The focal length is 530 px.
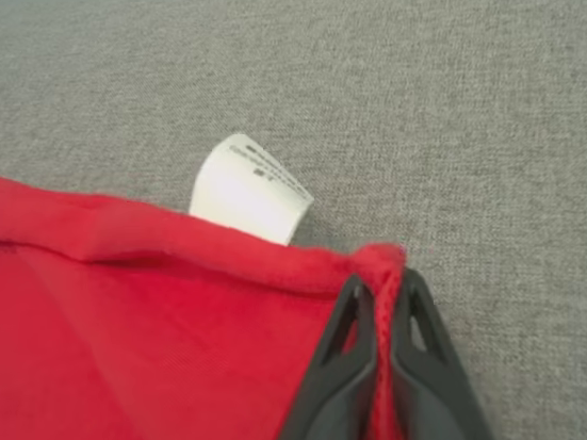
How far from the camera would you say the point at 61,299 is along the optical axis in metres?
0.155

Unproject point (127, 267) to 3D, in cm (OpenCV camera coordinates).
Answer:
(-4.6, 1.4, 15.5)

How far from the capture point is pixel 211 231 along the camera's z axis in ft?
0.449

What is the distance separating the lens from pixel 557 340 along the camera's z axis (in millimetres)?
107

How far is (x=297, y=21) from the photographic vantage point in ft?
0.658

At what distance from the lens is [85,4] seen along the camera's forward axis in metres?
0.268

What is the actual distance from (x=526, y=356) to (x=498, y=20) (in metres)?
0.111

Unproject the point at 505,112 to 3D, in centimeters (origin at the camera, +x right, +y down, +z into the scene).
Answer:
(6.0, -3.1, 14.4)

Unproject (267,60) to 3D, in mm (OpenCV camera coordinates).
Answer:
(-8, -57, 194)

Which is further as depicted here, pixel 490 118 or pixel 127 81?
pixel 127 81

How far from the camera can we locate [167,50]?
8.62 inches

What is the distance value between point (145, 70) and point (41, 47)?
0.244 feet

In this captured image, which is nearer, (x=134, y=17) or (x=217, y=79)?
(x=217, y=79)

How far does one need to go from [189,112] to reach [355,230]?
8.3 centimetres

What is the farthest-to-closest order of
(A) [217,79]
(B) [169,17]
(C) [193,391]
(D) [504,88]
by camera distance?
(B) [169,17] → (A) [217,79] → (D) [504,88] → (C) [193,391]

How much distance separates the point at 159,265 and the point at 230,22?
11.2cm

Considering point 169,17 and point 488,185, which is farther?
point 169,17

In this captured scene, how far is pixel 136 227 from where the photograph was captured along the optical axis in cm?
14.9

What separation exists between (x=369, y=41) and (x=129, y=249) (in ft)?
0.339

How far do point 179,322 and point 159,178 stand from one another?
5.7cm

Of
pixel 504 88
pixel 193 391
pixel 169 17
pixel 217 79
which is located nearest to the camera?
pixel 193 391

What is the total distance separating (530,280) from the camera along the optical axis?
116 millimetres

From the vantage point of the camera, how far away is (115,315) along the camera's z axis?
144 millimetres
